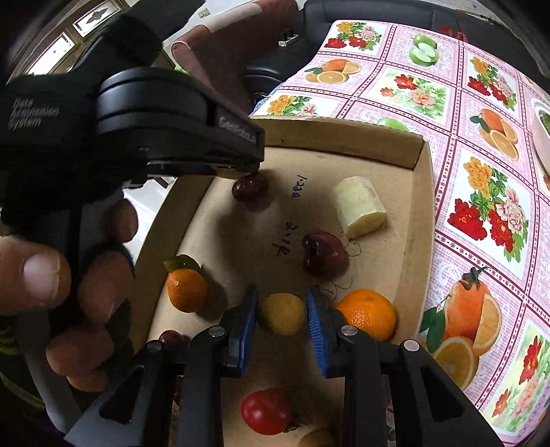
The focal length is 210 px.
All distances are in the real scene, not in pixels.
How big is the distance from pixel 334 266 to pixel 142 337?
195mm

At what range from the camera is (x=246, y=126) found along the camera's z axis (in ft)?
0.25

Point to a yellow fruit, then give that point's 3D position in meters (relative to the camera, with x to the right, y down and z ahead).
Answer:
(282, 313), at (0.001, 0.040, 0.106)

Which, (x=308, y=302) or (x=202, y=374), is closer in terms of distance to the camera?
(x=202, y=374)

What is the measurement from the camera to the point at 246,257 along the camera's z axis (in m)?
0.17

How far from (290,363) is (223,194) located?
0.525 ft

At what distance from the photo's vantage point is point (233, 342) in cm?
7.4

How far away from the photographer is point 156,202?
5.276ft

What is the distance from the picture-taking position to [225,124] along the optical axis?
6.1cm

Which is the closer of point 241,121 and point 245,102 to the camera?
point 241,121

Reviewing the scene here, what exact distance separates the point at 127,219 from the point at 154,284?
0.427 feet

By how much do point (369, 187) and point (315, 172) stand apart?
0.06m

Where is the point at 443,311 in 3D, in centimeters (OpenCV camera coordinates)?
(11.4, 5.2, 10.8)

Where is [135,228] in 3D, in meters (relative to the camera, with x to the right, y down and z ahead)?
(-0.062, -0.004, 0.075)

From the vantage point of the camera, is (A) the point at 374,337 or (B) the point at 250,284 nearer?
(A) the point at 374,337

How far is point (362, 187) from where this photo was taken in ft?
0.42

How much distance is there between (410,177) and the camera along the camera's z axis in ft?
0.49

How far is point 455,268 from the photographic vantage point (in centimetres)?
11.5
